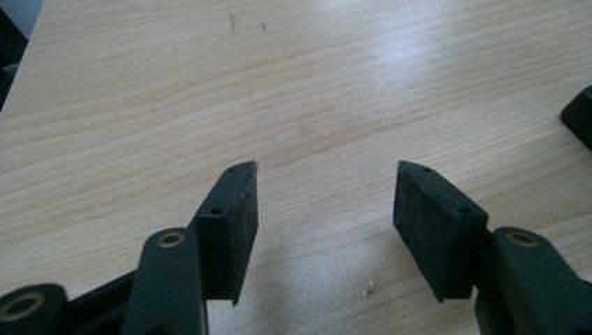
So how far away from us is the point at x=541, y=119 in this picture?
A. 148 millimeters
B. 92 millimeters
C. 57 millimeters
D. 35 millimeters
A
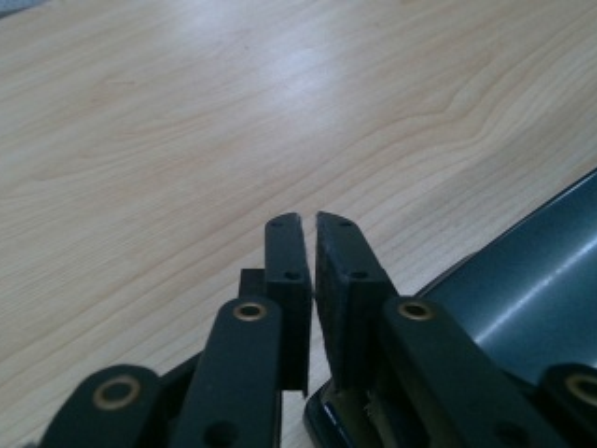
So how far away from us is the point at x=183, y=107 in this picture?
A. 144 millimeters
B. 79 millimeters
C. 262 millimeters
C
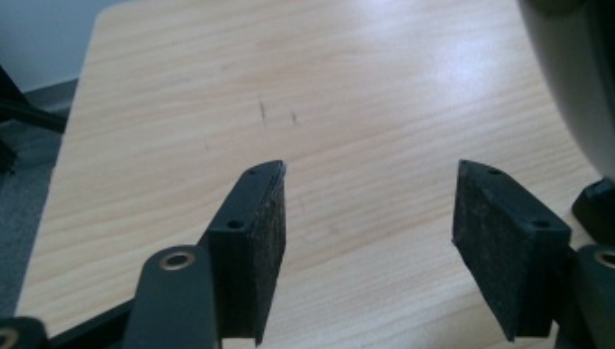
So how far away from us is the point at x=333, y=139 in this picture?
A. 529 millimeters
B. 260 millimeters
B
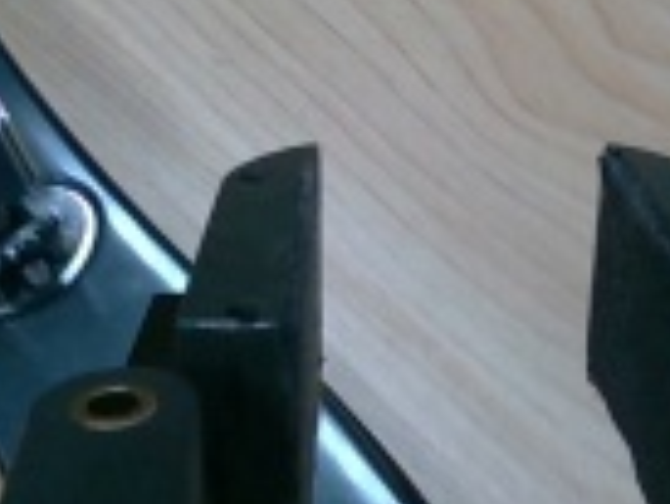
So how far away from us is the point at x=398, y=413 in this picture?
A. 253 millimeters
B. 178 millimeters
B
